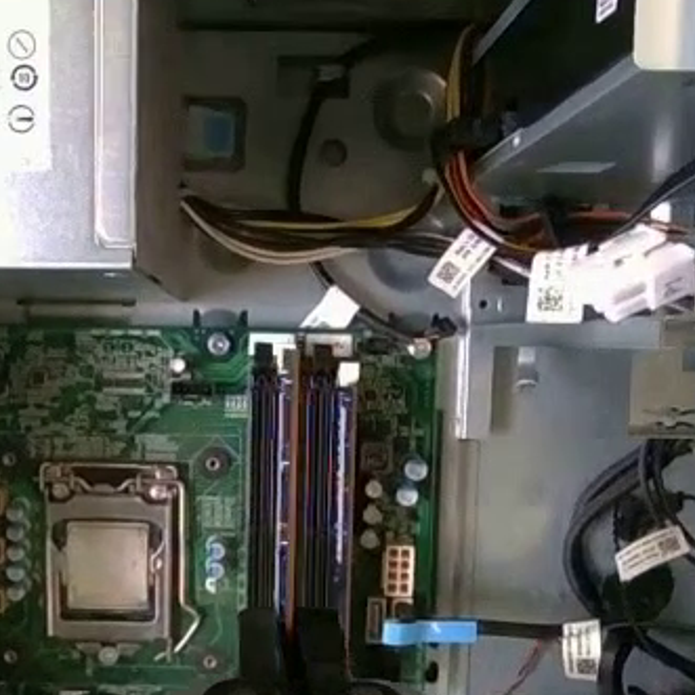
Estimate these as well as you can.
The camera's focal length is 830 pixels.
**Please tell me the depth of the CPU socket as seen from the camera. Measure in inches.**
11.9 inches

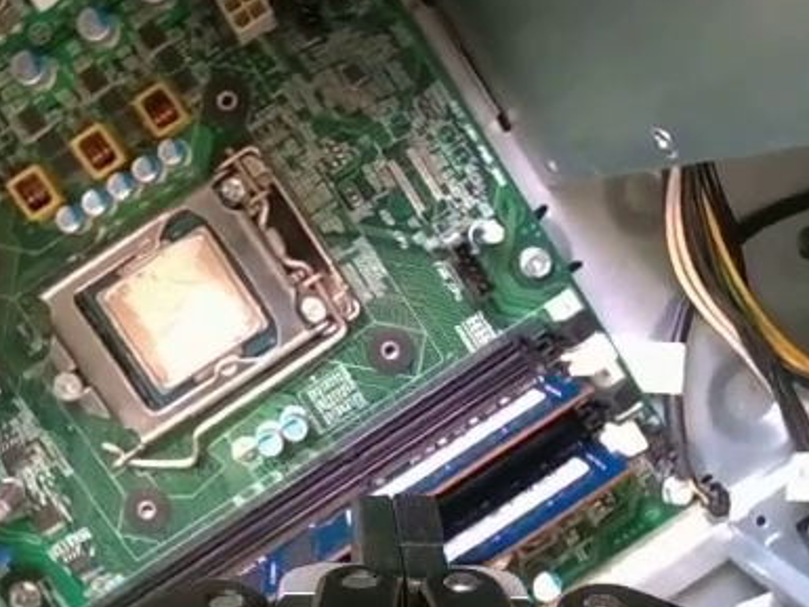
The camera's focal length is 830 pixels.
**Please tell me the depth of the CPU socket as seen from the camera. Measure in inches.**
8.1 inches

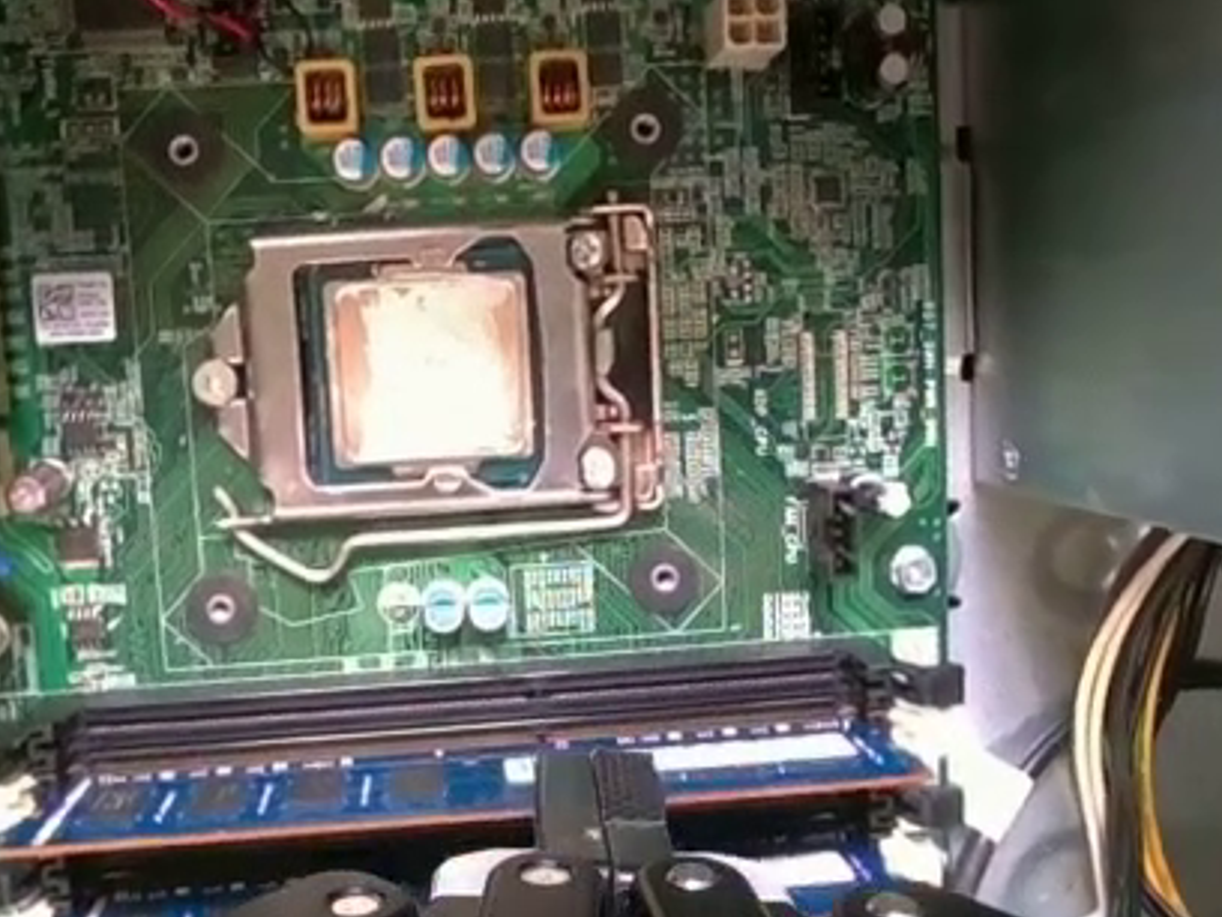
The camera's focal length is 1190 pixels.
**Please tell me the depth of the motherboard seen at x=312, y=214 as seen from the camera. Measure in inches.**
7.5 inches

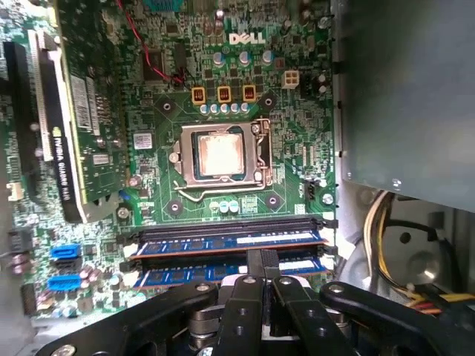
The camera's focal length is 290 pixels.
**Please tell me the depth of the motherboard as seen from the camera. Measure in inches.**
8.5 inches

